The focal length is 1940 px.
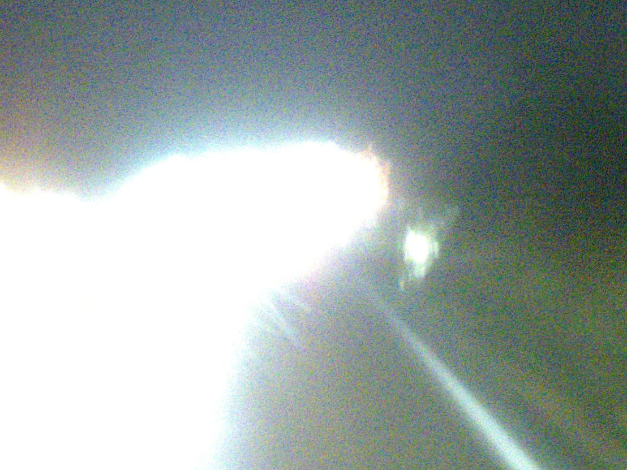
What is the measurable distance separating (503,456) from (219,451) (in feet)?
5.92

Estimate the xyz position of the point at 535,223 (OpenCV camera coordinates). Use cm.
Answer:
(459, -25, 4018)

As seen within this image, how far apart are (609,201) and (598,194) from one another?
0.87 feet

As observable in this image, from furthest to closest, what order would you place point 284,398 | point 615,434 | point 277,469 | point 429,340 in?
point 429,340, point 284,398, point 615,434, point 277,469

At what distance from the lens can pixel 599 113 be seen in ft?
122

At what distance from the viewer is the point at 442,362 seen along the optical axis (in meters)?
17.9

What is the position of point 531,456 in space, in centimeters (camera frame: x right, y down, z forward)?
(131, 132, 1167)

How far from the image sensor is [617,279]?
33.1 m

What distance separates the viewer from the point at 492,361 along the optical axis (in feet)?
62.4

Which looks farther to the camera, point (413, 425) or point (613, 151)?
point (613, 151)

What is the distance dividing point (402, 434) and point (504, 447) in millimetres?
660

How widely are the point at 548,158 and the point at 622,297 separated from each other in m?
11.3

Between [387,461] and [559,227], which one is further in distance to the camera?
[559,227]

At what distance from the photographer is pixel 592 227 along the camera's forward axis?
32.7 metres

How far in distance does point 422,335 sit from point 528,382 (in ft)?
16.7

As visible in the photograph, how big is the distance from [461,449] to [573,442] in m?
0.83

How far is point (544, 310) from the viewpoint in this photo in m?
29.5

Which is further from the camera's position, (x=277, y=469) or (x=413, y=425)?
(x=413, y=425)

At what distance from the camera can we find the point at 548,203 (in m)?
40.0

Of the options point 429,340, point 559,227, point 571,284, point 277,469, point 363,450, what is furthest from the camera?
point 559,227

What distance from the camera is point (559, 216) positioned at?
39.9 meters

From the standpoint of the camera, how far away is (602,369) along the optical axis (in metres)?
19.5

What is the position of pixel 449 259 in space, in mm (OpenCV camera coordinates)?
(2474, 453, 35359)
